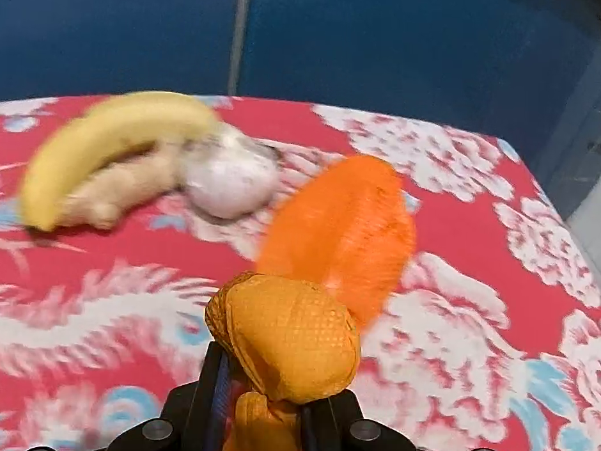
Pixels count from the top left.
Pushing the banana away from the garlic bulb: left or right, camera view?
left
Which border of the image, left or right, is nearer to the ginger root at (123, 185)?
left
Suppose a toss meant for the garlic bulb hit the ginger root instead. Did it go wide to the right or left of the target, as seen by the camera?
left
